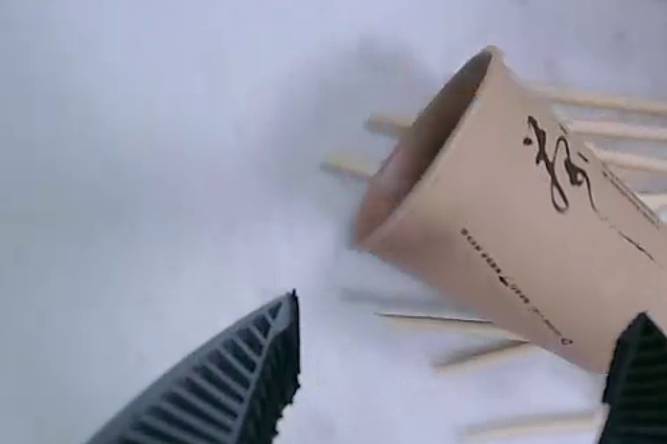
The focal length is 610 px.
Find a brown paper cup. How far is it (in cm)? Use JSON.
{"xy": [490, 202], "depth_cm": 15.2}
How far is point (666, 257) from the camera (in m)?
0.165
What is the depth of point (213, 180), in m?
0.231
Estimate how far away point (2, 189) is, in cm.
24.4
